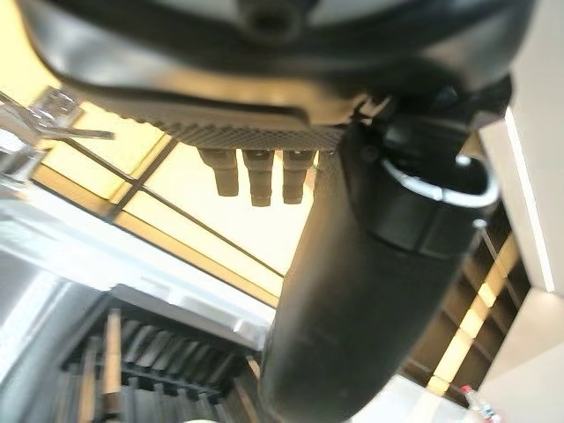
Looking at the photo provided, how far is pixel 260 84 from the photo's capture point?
0.048 metres

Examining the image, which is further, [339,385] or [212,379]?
[212,379]

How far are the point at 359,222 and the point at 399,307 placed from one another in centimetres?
2.3

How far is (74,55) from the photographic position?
45mm

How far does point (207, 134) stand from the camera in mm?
73

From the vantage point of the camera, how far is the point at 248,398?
0.353 m

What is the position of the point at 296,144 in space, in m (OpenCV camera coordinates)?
(0.001, -0.022, 0.076)

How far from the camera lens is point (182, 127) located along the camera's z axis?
0.225ft

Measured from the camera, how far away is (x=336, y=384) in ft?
0.270

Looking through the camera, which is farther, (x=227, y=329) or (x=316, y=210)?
(x=227, y=329)

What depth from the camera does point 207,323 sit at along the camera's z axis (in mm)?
371

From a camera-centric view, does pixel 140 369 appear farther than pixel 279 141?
Yes

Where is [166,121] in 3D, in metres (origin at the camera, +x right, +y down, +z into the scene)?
(-0.031, -0.025, 0.065)

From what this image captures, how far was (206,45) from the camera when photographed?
0.139 feet

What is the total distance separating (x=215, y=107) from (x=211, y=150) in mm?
36

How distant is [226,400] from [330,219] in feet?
1.300

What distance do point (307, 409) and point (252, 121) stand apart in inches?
3.59

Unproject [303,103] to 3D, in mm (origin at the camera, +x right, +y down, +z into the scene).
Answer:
(2, -24, 53)

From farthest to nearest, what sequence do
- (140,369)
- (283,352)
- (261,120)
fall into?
(140,369), (283,352), (261,120)

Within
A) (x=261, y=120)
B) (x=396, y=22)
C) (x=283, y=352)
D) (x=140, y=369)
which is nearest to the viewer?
(x=396, y=22)

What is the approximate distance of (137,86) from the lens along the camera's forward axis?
5.1cm

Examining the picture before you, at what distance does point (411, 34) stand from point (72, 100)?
37.4 cm

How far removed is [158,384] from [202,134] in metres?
0.352
